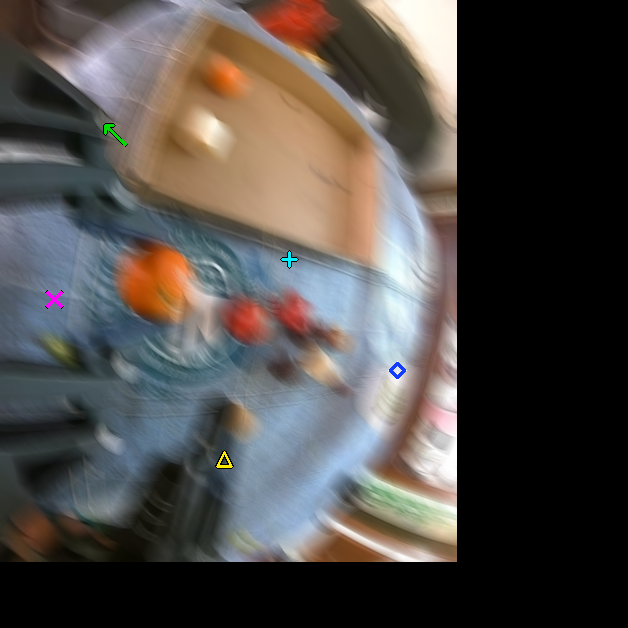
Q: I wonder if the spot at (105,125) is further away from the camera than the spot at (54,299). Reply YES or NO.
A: NO.
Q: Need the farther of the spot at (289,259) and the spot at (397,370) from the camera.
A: The spot at (397,370).
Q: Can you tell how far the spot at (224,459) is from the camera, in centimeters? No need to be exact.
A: Approximately 13 cm.
